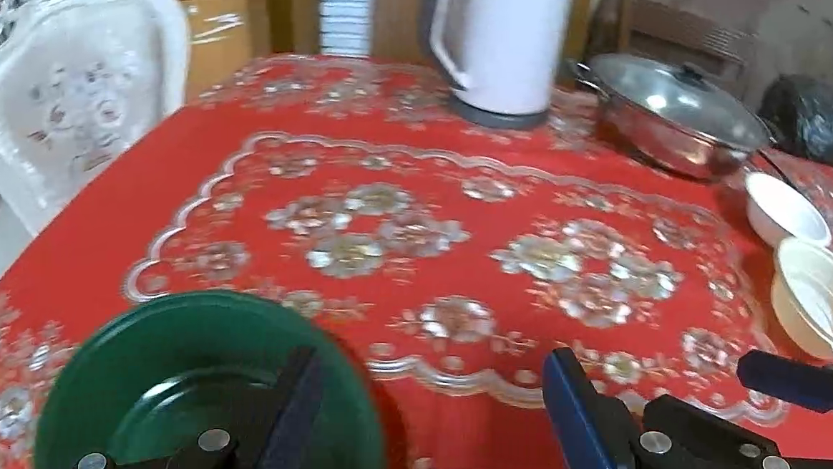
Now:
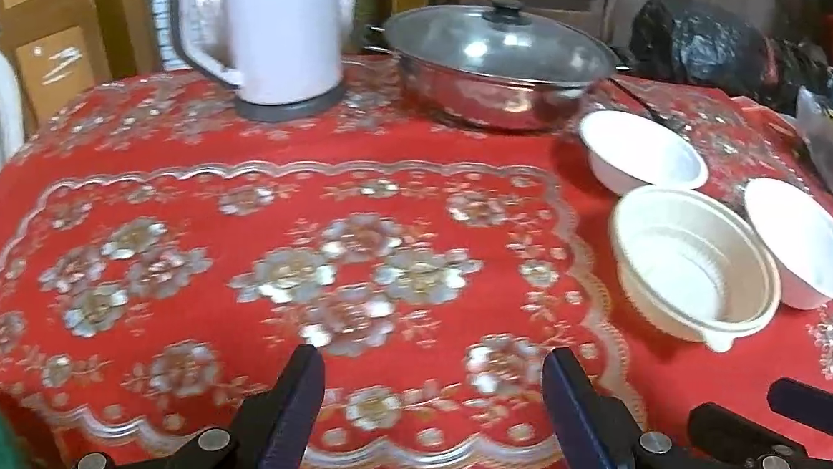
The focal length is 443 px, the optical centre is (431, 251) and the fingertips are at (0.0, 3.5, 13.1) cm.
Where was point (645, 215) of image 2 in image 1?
[792, 260]
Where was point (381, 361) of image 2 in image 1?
[624, 334]
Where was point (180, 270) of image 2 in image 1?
[437, 236]
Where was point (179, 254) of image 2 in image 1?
[433, 222]
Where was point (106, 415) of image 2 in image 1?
[373, 351]
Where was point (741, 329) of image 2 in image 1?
out of view
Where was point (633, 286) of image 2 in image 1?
[790, 309]
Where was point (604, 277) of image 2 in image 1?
[761, 301]
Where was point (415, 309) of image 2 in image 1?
[643, 300]
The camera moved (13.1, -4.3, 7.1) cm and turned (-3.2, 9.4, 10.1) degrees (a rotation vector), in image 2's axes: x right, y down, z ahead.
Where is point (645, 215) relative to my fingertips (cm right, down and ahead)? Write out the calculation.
Same point in image 1: (792, 260)
Lens distortion: too large to triangulate
Estimated depth: about 32.6 cm
Right of the camera: about 17.1 cm
Down from the camera: about -3.0 cm
From the fingertips = (right, down, depth) - fingertips = (17.1, -3.0, 32.6) - (0.0, 3.5, 13.1) = (17.1, -6.5, 19.5) cm
If I closed now, would that point be between the fingertips? no
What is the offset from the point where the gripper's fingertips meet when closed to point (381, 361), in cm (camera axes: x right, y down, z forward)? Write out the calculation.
Same point in image 1: (624, 334)
Lens distortion: too large to triangulate
Estimated depth: about 25.9 cm
Right of the camera: about -3.0 cm
Down from the camera: about 6.6 cm
From the fingertips = (right, down, depth) - fingertips = (-3.0, 6.6, 25.9) - (0.0, 3.5, 13.1) = (-3.0, 3.1, 12.8) cm
If I closed now, would that point be between the fingertips? no
